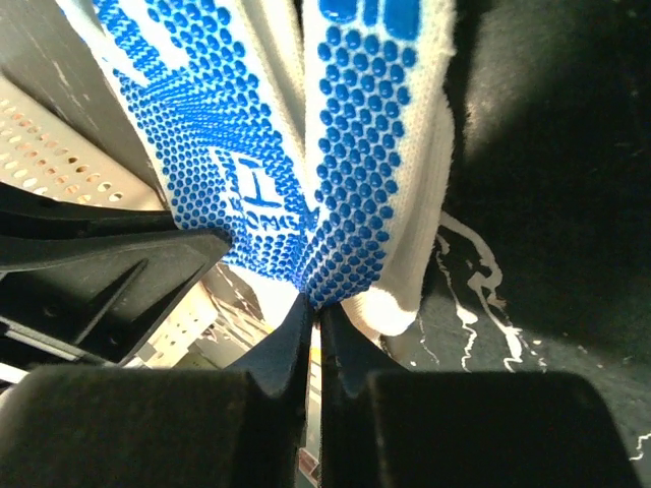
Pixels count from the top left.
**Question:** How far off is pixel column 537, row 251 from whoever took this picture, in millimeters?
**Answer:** I'd estimate 91 millimeters.

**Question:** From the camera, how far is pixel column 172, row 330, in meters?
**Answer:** Depth: 0.368 meters.

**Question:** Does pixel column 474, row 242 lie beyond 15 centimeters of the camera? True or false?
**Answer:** false

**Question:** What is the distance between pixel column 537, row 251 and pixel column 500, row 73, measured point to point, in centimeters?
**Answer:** Looks like 4.2 centimeters.

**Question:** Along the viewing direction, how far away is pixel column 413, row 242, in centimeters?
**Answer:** 11.1 centimeters.

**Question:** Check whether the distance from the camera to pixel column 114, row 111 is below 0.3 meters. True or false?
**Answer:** true

